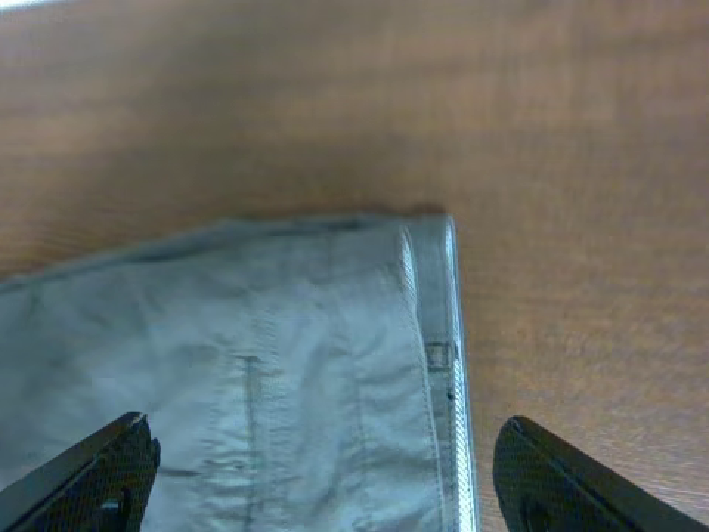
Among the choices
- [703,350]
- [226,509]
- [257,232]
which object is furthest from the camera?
[257,232]

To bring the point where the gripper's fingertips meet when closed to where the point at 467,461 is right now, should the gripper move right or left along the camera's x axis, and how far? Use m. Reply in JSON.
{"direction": "right", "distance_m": 0.061}

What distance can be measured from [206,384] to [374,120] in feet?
0.62

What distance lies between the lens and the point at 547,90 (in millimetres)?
273

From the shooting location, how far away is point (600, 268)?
0.24m

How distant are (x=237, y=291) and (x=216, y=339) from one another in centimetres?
3.1

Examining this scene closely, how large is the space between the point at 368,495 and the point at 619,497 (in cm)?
20.2

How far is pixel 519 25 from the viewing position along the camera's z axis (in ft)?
0.94

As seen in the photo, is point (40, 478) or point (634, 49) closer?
point (40, 478)

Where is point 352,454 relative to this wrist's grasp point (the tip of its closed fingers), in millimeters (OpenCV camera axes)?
(5, 64, 156)

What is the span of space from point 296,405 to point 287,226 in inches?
4.16

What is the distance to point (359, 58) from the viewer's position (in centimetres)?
30.9

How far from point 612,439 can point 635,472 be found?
0.051ft

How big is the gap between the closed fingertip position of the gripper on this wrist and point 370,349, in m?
0.17

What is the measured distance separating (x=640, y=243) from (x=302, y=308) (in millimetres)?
178

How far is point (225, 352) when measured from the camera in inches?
11.13

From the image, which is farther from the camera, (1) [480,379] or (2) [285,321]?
(2) [285,321]

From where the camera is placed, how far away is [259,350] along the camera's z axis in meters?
0.28

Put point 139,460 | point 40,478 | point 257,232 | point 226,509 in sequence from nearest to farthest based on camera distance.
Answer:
point 40,478
point 139,460
point 226,509
point 257,232

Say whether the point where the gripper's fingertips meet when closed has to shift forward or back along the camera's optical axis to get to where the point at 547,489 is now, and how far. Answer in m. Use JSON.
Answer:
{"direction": "back", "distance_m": 0.017}

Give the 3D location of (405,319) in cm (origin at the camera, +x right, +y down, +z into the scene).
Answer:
(2.7, 2.9, 26.1)

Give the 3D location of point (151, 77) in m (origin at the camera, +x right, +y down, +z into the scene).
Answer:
(-0.154, -0.143, 0.351)

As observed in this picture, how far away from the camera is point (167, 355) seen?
29.2 centimetres

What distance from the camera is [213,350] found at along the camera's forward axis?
0.28 metres

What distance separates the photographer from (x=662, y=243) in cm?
24.1

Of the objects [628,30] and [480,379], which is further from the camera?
[628,30]

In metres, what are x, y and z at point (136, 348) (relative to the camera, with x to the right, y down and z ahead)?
(-0.140, 0.053, 0.299)
